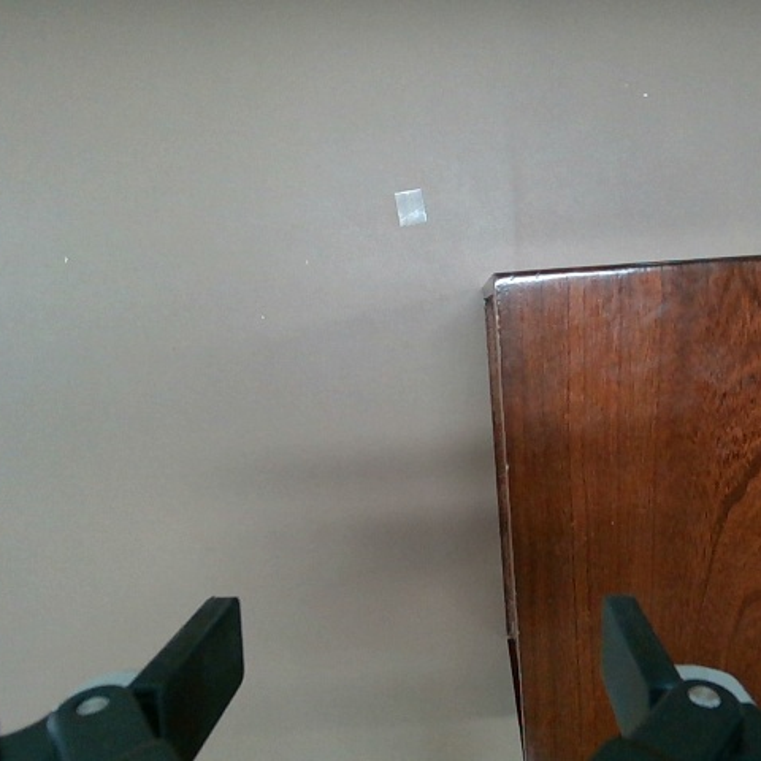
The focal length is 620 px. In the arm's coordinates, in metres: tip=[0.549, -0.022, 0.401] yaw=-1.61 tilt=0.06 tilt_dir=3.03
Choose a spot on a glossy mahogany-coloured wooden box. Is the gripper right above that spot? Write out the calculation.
Glossy mahogany-coloured wooden box: pixel (714, 420)
Going straight down, the gripper lands at: (454, 391)
Gap right in the picture ≈ 0.158 m
Gap up in the picture ≈ 0.011 m (measured parallel to the ground, though from here the point appears below the landing spot)
Picture right, in the arm's axes = (cos(yaw), sin(yaw)) = (cos(-1.61), sin(-1.61)) = (-0.039, -0.999)
Picture up, in the arm's axes = (-sin(yaw), cos(yaw)) = (0.999, -0.039)
Move = gap right × picture right + gap up × picture up = 0.158 × (-0.039, -0.999) + 0.011 × (0.999, -0.039) = (0.005, -0.158) m
Goal = tip + move = (0.549, -0.022) + (0.005, -0.158) = (0.554, -0.180) m
Length of the move = √(0.005² + (-0.158)²) = 0.158 m
Lined up (within 0.02 m)? 0.158 ≥ 0.02, so no
